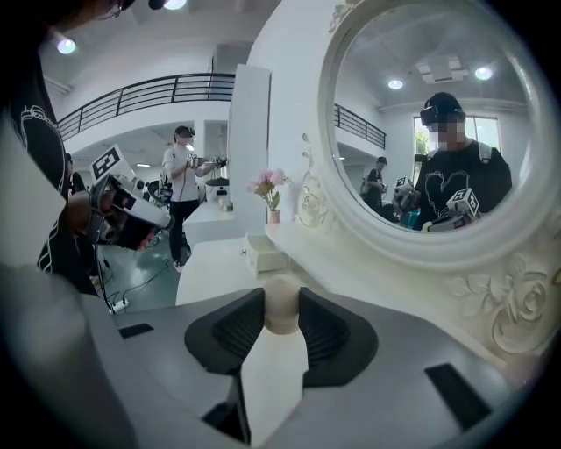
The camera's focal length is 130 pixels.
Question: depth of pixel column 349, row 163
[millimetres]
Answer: Depth: 305 millimetres.

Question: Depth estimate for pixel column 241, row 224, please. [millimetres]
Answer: Somewhere near 954 millimetres.

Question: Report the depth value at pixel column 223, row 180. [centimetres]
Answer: The depth is 201.3 centimetres.

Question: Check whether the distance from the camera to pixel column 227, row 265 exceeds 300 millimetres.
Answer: yes

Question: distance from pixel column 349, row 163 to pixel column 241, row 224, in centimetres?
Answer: roughly 81.6 centimetres

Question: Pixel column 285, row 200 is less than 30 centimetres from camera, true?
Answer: no

